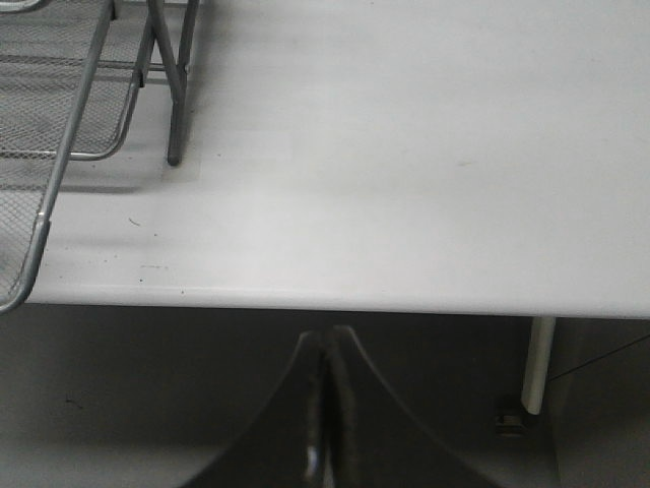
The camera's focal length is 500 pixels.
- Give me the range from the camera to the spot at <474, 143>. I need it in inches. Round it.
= 17
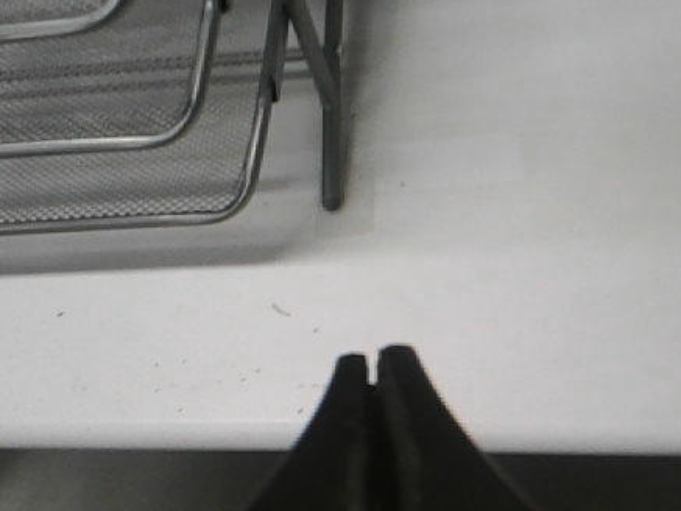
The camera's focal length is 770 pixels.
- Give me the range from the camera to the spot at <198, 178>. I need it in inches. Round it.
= 15
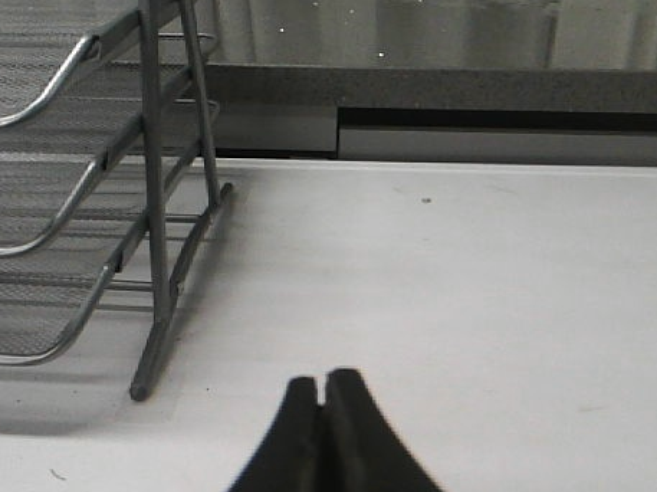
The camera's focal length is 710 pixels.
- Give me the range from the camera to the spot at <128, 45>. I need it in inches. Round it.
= 15
